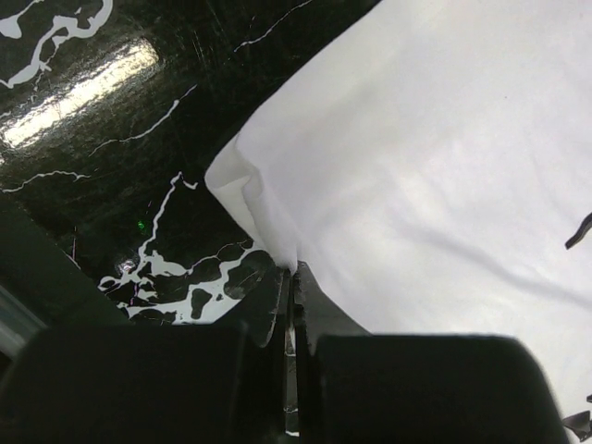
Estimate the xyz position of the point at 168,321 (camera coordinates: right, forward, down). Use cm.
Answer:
(-6.7, 18.6, 5.0)

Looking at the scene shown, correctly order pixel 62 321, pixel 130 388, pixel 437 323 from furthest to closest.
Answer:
1. pixel 437 323
2. pixel 62 321
3. pixel 130 388

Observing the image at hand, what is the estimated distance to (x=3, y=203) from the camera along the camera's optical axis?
14.9 centimetres

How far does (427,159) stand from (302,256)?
8.7 cm

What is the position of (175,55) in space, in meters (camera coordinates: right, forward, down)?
(-0.052, 0.151, -0.072)

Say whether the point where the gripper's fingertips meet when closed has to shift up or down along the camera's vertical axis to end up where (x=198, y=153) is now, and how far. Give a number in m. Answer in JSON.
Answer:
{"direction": "up", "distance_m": 0.053}

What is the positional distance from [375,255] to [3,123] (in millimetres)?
184

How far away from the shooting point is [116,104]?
5.91 inches

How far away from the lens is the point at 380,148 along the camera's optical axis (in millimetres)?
188

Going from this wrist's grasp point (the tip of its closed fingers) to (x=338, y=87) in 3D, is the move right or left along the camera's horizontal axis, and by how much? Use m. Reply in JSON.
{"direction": "right", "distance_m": 0.022}

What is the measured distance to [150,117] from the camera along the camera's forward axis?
155mm

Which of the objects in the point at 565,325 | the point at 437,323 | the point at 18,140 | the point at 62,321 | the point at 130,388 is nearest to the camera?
the point at 130,388

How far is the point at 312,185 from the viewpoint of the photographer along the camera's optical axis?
18.5 cm

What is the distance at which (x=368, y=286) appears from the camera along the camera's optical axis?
0.213m

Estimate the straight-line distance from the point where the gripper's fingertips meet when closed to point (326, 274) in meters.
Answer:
0.056

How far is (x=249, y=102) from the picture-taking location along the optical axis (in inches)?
6.51

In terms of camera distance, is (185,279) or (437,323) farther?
(437,323)

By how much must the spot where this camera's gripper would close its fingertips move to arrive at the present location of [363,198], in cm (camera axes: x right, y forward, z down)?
(3.7, 4.5, -3.4)

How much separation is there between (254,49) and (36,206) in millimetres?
117

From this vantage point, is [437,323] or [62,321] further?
[437,323]

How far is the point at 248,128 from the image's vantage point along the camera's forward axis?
16.8 centimetres

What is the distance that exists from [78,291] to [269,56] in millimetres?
141

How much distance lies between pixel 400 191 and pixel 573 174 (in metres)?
0.129

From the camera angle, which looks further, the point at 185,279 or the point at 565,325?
the point at 565,325

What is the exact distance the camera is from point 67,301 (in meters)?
0.169

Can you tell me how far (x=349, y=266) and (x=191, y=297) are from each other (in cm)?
8.7

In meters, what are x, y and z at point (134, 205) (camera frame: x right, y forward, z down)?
(-0.074, 0.164, -0.009)
